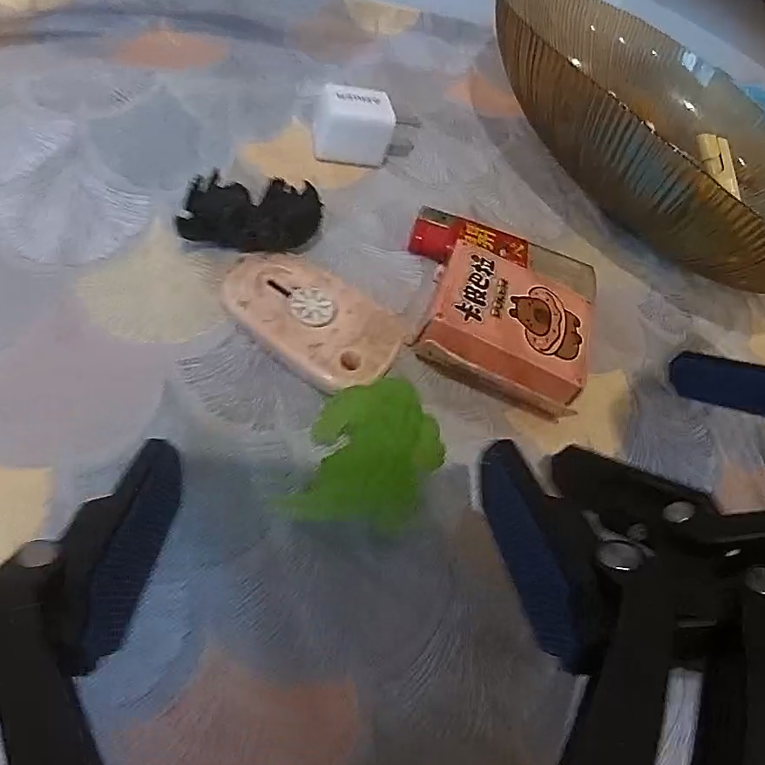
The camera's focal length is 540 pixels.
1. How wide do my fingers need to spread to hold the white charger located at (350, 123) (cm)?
3.4 cm or so.
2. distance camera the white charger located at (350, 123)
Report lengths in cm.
20.5 cm or so.
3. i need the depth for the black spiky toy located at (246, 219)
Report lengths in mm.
About 167 mm from the camera.
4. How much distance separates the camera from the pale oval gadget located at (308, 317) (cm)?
It's roughly 15.4 cm from the lens.
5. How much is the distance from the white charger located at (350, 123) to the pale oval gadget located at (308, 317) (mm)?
Just about 93 mm.
